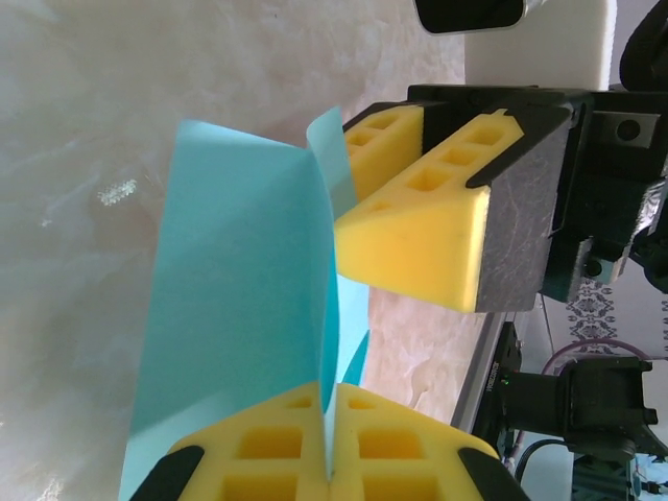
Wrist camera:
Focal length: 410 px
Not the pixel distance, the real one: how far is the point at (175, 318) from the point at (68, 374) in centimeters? 4.0 cm
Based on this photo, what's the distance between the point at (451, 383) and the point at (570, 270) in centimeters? 27.6 cm
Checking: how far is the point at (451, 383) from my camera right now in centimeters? 37.2 cm
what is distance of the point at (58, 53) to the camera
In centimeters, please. 12.9 cm
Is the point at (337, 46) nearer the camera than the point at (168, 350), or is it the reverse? the point at (168, 350)
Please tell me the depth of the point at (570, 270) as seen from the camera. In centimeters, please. 12.3 cm
